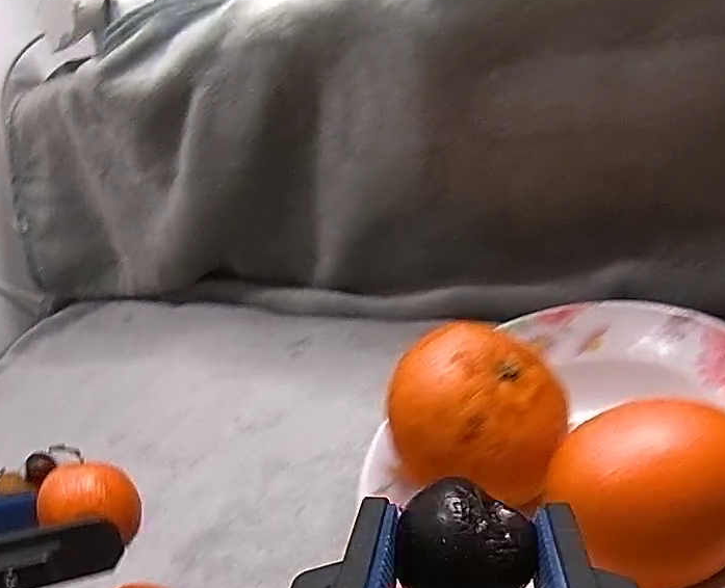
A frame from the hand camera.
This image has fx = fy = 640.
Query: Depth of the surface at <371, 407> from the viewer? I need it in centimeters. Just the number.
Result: 32
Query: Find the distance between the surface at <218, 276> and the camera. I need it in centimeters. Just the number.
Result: 48
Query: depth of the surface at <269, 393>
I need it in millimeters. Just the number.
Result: 361
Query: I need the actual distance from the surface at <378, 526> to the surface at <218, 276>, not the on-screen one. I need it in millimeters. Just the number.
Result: 389
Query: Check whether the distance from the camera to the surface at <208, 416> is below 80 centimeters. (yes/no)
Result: yes
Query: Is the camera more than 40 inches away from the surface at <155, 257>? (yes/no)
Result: no
